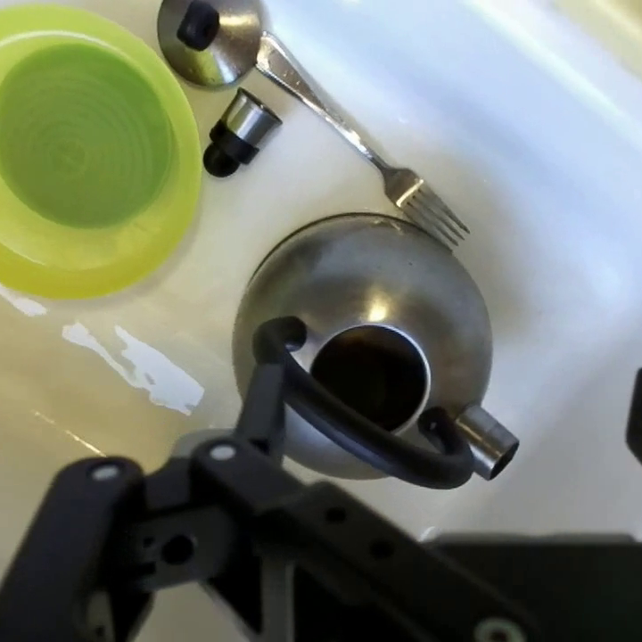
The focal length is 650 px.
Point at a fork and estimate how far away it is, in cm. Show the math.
Location: (412, 194)
Opposite edges: (260, 44), (459, 242)
Apparent size = √((459 - 260)² + (242 - 44)²) = 281 px
Physical size ≈ 20.5 cm
Depth = focal length × physical size / apparent size = 650 × 20.5 / 281 = 47.4 cm
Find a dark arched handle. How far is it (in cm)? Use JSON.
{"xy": [432, 469], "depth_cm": 32.1}
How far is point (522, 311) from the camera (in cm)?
52.0
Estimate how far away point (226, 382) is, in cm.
53.5
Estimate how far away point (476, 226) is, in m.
0.50
